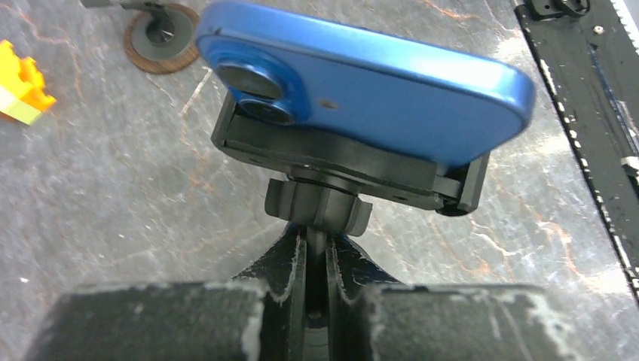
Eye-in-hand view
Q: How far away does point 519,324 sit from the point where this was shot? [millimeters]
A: Around 33 millimeters.
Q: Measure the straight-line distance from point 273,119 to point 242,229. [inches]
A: Approximately 10.2 inches.
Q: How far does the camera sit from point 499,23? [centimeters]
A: I'd say 39.0 centimeters.
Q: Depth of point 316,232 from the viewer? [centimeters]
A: Around 11.2 centimeters.
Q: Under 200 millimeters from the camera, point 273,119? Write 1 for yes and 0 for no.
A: 1
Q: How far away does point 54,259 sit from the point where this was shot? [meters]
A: 0.318 meters from the camera.
